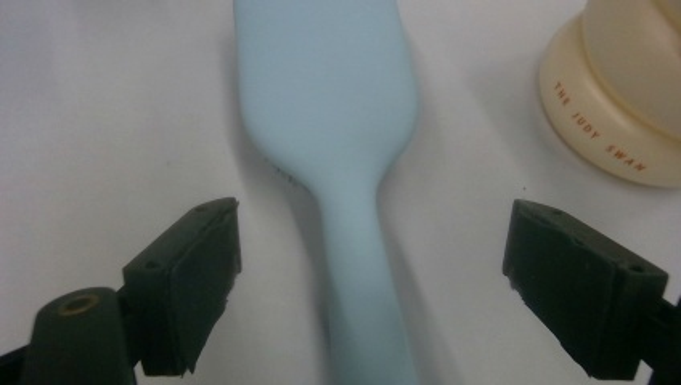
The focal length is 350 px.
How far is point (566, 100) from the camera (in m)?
0.17
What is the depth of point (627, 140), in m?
0.15
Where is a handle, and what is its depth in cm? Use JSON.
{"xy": [371, 361], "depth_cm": 10.8}
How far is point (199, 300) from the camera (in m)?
0.07
